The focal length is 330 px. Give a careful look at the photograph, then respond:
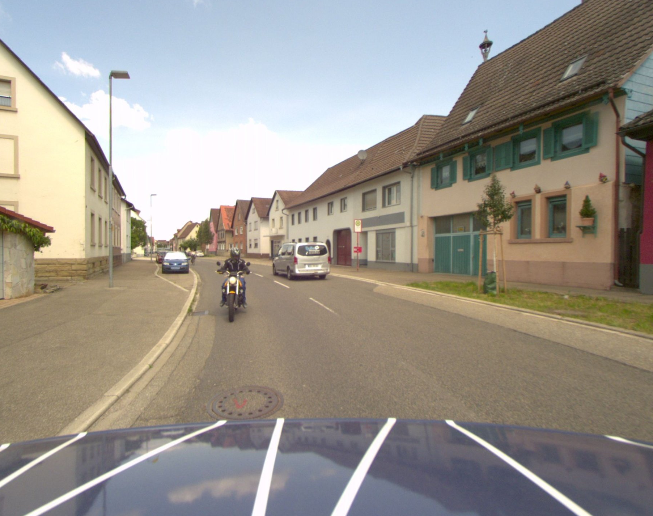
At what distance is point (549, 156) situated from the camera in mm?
12596

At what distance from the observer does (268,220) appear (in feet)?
159

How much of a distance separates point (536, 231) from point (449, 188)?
4.81 metres

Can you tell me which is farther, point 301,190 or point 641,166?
point 301,190

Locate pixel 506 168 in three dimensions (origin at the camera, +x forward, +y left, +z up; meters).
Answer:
(14.06, -6.90, 3.52)

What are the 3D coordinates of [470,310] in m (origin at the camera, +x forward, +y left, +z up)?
(8.80, -3.48, -1.29)

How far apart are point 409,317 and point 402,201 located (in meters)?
12.8

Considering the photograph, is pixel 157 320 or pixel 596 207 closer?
pixel 157 320

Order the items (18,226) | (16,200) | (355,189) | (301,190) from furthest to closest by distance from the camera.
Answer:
(301,190) → (355,189) → (16,200) → (18,226)

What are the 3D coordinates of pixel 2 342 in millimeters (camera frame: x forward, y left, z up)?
(5100, 5750, -1498)

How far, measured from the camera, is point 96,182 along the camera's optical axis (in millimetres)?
16776

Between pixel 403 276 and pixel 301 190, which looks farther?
pixel 301 190

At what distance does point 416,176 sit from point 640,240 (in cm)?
995

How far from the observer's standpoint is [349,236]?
26455 millimetres

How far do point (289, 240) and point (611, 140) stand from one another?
2943 cm

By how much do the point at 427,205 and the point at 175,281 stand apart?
13.9 m

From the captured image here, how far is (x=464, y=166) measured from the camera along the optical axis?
625 inches

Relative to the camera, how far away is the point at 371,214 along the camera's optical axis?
74.8 ft

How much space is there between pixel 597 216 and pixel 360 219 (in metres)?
14.2

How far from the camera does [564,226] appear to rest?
12.4 m

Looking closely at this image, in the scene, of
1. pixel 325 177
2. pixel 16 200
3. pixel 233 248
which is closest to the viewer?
pixel 16 200

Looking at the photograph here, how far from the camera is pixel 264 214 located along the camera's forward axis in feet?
157

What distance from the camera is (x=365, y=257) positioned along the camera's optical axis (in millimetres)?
24506
